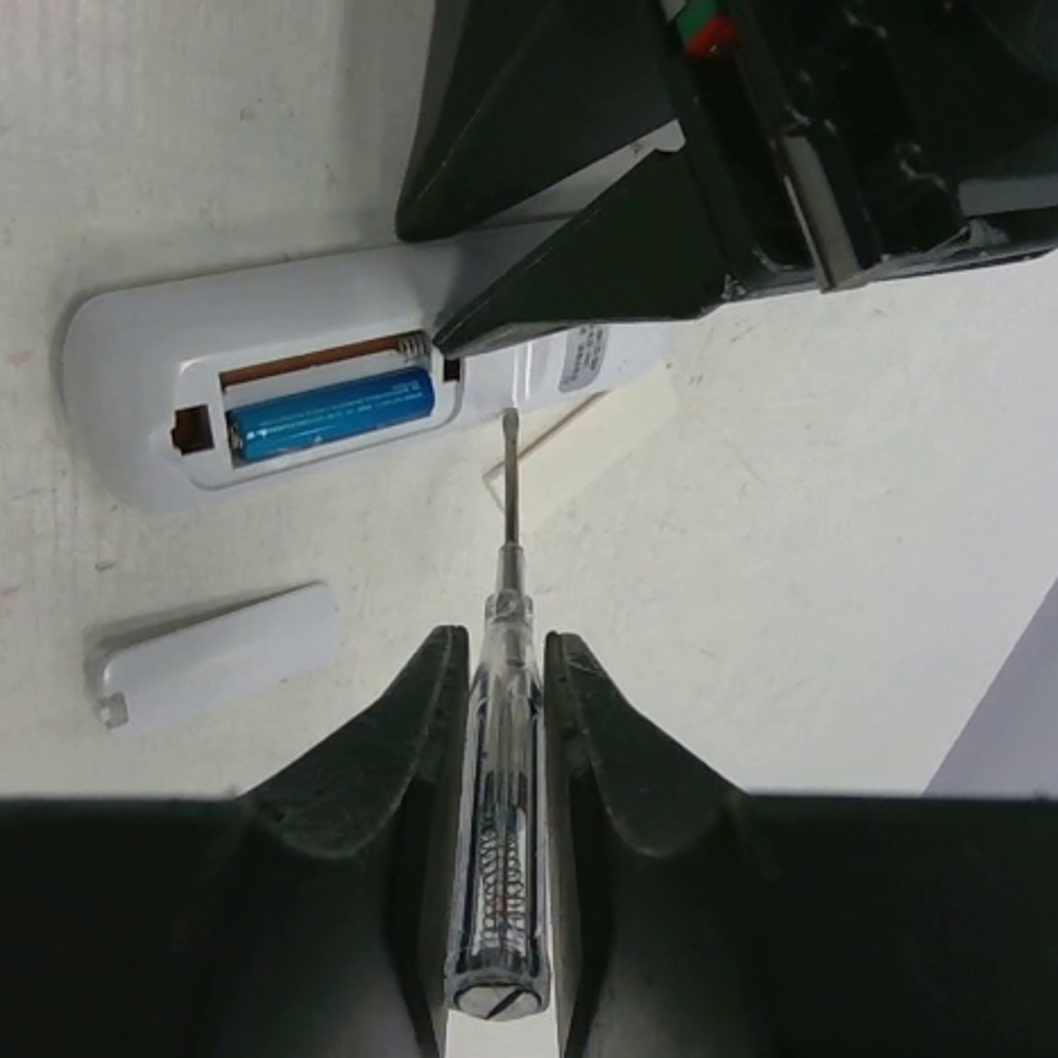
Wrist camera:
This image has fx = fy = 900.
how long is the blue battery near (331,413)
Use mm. approximately 44 millimeters
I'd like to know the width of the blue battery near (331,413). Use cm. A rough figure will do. approximately 1 centimeter
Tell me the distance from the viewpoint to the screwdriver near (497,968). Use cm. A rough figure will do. approximately 10 centimeters
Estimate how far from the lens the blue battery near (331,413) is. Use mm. approximately 183 millimeters
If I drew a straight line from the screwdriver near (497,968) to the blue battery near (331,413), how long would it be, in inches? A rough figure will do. approximately 5 inches
